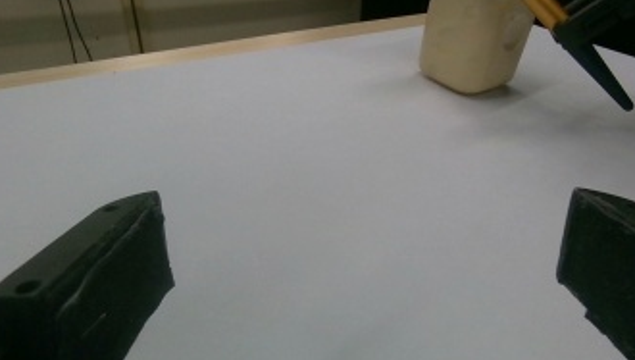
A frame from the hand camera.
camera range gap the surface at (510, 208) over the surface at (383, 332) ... 8.0 cm
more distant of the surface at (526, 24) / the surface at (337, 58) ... the surface at (337, 58)
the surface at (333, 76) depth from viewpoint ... 43.5 cm
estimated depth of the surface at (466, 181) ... 29.9 cm
